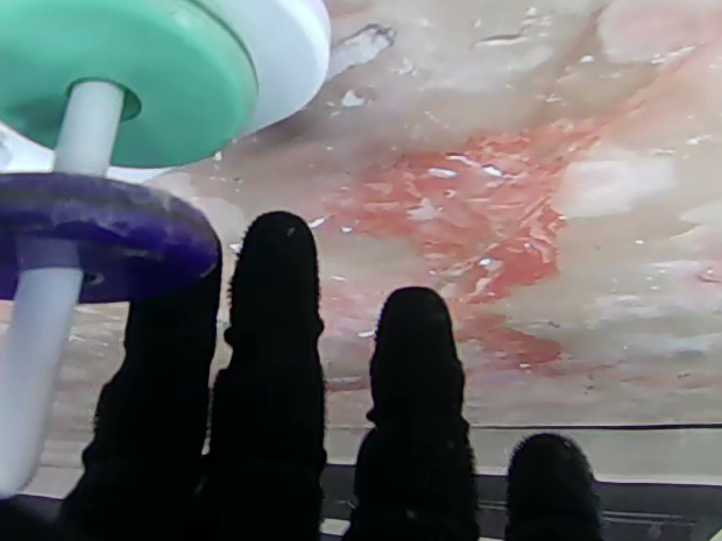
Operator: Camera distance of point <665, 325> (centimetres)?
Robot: 31.6
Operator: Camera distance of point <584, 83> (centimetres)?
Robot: 16.5
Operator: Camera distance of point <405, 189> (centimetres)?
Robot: 20.7
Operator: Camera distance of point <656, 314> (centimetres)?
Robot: 30.4
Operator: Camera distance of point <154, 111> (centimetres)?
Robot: 13.1
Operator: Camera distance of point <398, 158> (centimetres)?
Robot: 19.2
